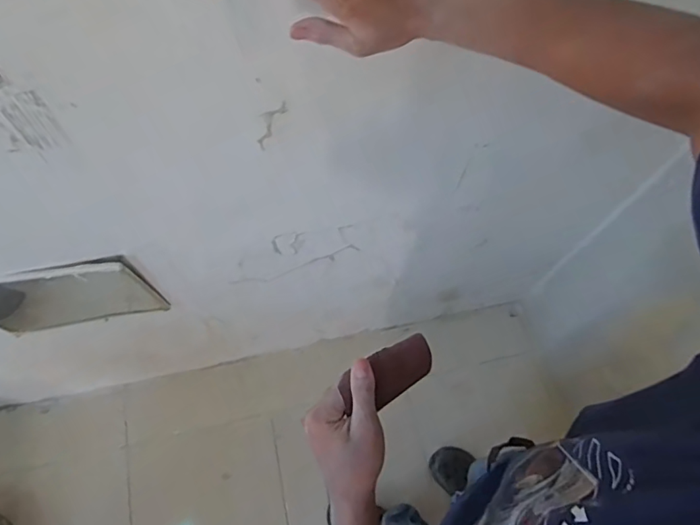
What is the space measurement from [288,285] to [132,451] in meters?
0.631

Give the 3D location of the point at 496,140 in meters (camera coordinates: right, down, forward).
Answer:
(0.370, -0.307, 1.245)

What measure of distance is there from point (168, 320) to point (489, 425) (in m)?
0.979

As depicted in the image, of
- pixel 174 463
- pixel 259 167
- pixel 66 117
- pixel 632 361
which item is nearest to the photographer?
pixel 66 117

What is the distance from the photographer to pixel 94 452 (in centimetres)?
134.2

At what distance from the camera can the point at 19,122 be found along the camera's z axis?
1.588 ft

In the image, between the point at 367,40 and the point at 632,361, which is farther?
the point at 632,361

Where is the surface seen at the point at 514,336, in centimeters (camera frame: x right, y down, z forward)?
(49.5, 22.2, 148.7)

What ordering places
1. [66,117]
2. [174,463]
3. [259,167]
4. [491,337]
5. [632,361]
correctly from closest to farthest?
[66,117] → [259,167] → [632,361] → [174,463] → [491,337]

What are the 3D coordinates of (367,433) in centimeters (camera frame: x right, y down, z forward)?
(1.5, 14.5, 41.9)

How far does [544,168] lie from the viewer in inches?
47.92

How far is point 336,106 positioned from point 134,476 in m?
1.220

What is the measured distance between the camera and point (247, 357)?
1430 millimetres

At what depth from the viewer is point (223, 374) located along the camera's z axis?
1.419 m

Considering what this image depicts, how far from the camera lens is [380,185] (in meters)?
0.734

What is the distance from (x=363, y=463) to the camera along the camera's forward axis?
415 mm

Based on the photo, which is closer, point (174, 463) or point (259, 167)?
point (259, 167)

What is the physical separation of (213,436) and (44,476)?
1.436ft

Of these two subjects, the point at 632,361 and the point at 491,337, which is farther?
the point at 491,337

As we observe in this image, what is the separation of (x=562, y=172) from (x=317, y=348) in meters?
0.787

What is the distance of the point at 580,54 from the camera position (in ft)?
1.139

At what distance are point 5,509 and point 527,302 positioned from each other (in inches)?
58.59

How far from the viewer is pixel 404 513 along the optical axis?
3.731 ft
